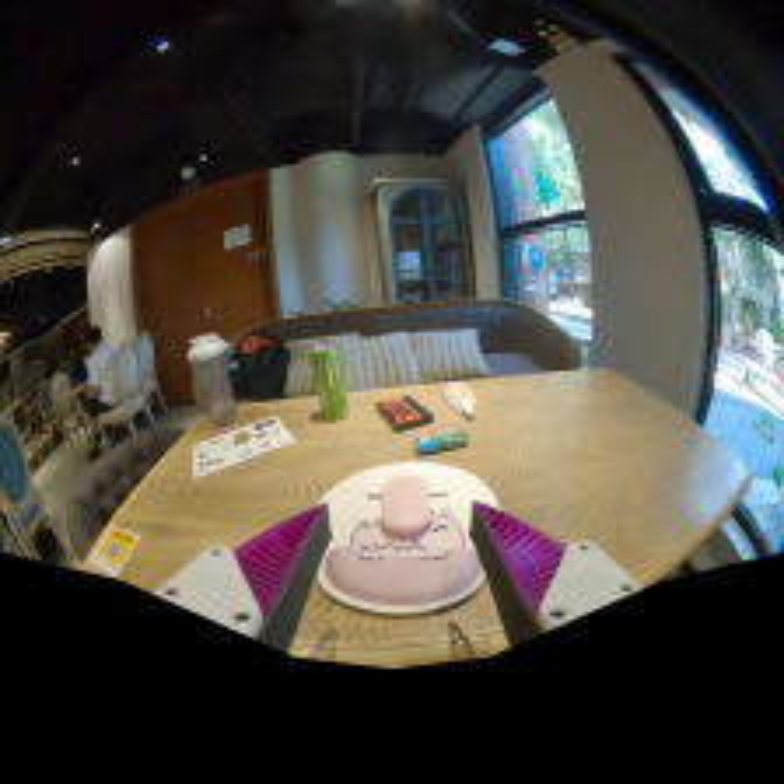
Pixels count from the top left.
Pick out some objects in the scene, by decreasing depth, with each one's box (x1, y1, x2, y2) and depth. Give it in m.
- white chair: [136, 332, 168, 413], 2.408 m
- striped pillow: [360, 332, 424, 388], 1.442 m
- striped pillow: [410, 329, 490, 382], 1.417 m
- black backpack: [231, 343, 290, 399], 1.409 m
- striped pillow: [287, 332, 374, 396], 1.360 m
- white bottle: [444, 382, 476, 420], 0.625 m
- black red box: [378, 396, 434, 430], 0.603 m
- green bottle: [312, 343, 346, 420], 0.587 m
- white sticker sheet: [192, 416, 294, 480], 0.587 m
- clear plastic tumbler: [189, 332, 234, 427], 0.584 m
- blue green packet: [413, 430, 469, 455], 0.477 m
- pink computer mouse: [382, 476, 430, 539], 0.357 m
- round mouse pad: [318, 462, 500, 616], 0.264 m

